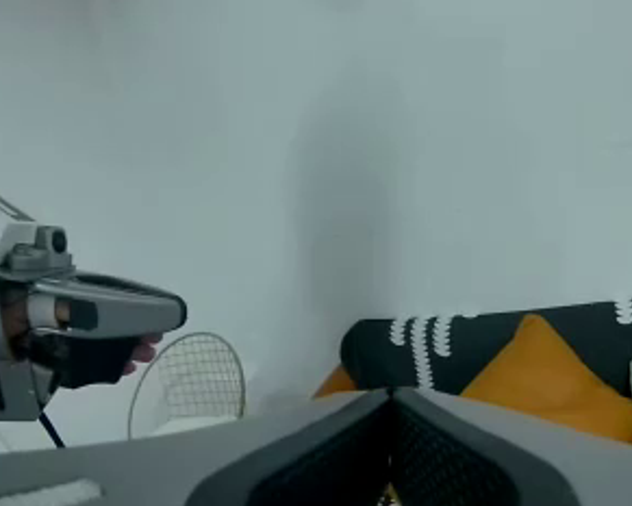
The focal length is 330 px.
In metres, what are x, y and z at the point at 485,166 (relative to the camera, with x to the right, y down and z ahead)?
(0.398, -0.209, 0.689)

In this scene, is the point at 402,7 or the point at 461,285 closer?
the point at 402,7

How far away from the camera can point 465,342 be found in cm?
83.3

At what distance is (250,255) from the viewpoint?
1.248m

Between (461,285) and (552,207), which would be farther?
(461,285)

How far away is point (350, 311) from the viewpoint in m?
1.078

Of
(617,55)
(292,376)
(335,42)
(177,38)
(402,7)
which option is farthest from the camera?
(292,376)

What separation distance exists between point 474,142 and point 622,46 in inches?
15.80

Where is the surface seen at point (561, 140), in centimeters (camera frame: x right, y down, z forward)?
(53.3, -25.2, 56.4)

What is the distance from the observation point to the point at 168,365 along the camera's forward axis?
4.742 ft

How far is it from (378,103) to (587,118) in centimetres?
50.8

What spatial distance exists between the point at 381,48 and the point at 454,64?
195mm

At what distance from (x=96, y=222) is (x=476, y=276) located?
156.3cm

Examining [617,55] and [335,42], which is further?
[335,42]

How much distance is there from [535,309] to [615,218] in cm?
31.9

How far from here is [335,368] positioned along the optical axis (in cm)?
120.7

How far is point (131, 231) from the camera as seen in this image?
1.535m

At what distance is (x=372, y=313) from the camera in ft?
3.406

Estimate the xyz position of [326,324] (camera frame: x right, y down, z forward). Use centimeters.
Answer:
(3.4, 25.4, 115.6)

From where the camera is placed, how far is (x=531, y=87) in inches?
22.09

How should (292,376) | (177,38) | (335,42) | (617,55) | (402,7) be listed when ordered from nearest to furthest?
1. (617,55)
2. (402,7)
3. (335,42)
4. (177,38)
5. (292,376)

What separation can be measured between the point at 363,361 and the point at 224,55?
3.640 ft

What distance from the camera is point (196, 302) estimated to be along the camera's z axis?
1.603m
